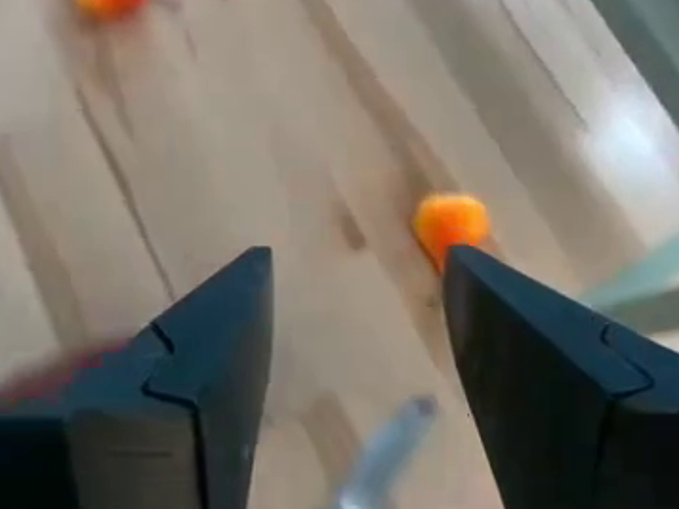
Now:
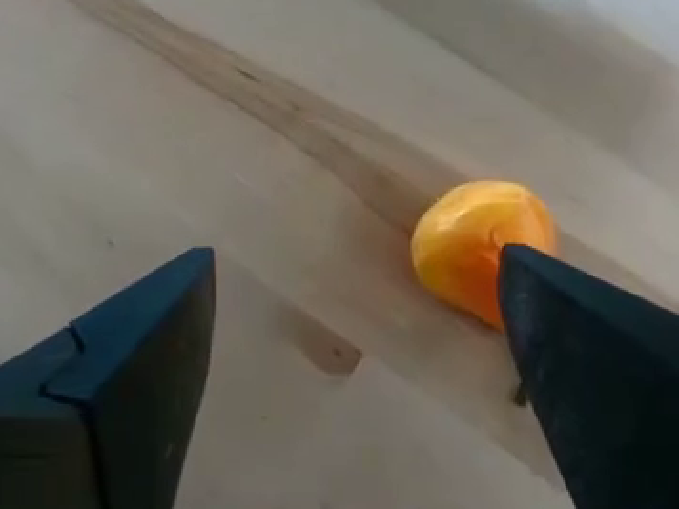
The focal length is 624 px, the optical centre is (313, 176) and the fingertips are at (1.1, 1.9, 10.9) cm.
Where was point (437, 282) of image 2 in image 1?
[420, 231]
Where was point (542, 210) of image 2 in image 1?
[485, 219]
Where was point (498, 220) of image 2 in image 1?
[462, 213]
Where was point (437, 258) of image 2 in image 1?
[426, 221]
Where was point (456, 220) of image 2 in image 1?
[443, 203]
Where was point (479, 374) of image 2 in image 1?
[419, 286]
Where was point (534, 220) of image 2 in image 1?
[480, 222]
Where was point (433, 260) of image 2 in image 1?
[423, 216]
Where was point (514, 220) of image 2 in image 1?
[470, 217]
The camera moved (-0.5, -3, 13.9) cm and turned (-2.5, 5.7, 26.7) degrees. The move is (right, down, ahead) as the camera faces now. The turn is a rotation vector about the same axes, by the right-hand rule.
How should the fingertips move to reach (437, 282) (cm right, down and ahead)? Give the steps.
In image 1: (420, 231)
Lens distortion: small
With the camera's turn undone = (420, 231) rotated by (2.5, -5.7, -26.7) degrees = (366, 165)
Parallax in y = 165 - 282 = -117 px
Pixels from centre = 165 - 176 = -11 px
Depth = (focal length * move down - pixels from centre * move ahead) / parallax = (624 * (-3) - (-11) * 13.9) / (-117) = (-1872 - (-152.9)) / (-117) = -1719.1 / (-117) = 14.7 cm
Right of the camera = (x - centre x) * depth / focal length = (437 - 313) * 14.7 / 624 = 2.9 cm
Down from the camera = (y - centre y) * depth / focal length = (282 - 176) * 14.7 / 624 = 2.5 cm
From the fingertips = (right, down, depth) - fingertips = (2.9, 2.5, 14.7) - (1.1, 1.9, 10.9) = (1.8, 0.6, 3.8) cm
Between the fingers? no
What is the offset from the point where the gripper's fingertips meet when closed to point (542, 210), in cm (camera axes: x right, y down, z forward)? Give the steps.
In image 1: (485, 219)
Lens distortion: small
With the camera's turn undone = (485, 219) rotated by (2.5, -5.7, -26.7) degrees = (417, 126)
Parallax in x = 417 - 542 = -125 px
Pixels from centre = 417 - 313 = 104 px
Depth = (focal length * move right - pixels from centre * move ahead) / parallax = (624 * (-0.5) - 104 * 13.9) / (-125) = (-312 - 1445.6) / (-125) = -1757.6 / (-125) = 14.1 cm
Right of the camera = (x - centre x) * depth / focal length = (542 - 313) * 14.1 / 624 = 5.2 cm
Down from the camera = (y - centre y) * depth / focal length = (210 - 176) * 14.1 / 624 = 0.8 cm
From the fingertips = (right, down, depth) - fingertips = (5.2, 0.8, 14.1) - (1.1, 1.9, 10.9) = (4.1, -1.1, 3.2) cm
Between the fingers? no
